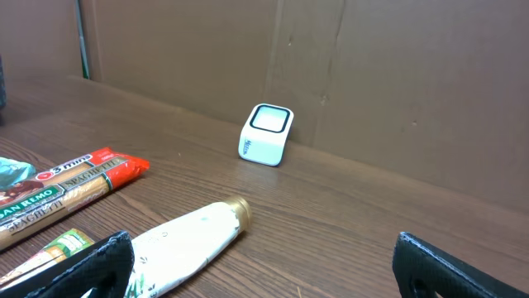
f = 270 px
### What is the remaining forward travel for the fingers to reach the quick-cook pasta packet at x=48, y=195? Use cm. Leave out the unit.
19.7

### Find the left/right offset of the quick-cook pasta packet relative to the tips of the gripper. Use cm. Leave out the unit. Positive means right.
-26.2

